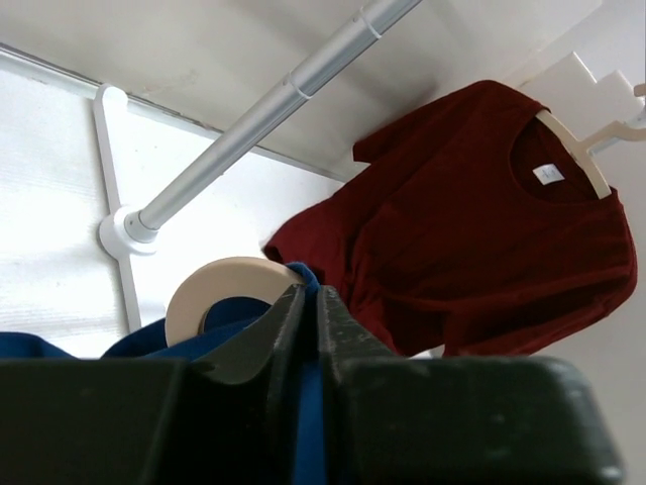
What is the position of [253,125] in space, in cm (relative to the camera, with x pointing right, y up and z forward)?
(-5.4, 9.2, 29.8)

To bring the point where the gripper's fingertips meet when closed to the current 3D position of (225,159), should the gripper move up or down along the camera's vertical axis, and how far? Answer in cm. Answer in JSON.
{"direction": "up", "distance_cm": 8.9}

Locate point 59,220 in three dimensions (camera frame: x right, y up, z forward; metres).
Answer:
(-0.251, 0.026, 0.368)

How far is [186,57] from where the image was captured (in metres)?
0.498

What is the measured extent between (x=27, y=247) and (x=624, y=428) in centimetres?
87.2

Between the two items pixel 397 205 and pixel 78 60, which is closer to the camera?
pixel 78 60

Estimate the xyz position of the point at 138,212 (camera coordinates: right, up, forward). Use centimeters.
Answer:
(-18.2, 3.4, 38.2)

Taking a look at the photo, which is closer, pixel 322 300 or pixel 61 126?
pixel 322 300

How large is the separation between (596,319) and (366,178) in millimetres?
435

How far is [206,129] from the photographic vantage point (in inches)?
23.45

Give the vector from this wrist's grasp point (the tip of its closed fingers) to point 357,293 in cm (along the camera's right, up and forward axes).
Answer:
(5.8, -5.8, 50.0)

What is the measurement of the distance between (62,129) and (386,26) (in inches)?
14.01

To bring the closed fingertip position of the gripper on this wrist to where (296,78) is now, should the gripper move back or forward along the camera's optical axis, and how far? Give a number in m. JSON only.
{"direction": "forward", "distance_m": 0.124}

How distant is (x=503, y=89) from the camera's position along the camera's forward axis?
2.095ft

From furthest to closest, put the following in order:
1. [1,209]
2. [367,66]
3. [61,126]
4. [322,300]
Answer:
1. [367,66]
2. [61,126]
3. [1,209]
4. [322,300]

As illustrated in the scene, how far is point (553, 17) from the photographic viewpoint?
678 mm

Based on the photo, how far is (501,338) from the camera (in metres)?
0.537

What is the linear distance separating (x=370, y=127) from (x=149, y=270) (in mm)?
532

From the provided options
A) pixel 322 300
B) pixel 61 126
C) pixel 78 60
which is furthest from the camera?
pixel 78 60

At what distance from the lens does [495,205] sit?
609 millimetres

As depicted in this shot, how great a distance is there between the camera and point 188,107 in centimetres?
57.1

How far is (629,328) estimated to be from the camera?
0.654 meters

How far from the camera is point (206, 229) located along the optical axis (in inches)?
19.73

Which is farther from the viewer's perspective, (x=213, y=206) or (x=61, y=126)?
(x=213, y=206)

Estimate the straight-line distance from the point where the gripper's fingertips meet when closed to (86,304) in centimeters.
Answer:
29.5

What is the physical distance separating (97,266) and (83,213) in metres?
0.057

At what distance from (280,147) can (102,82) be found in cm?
30.8
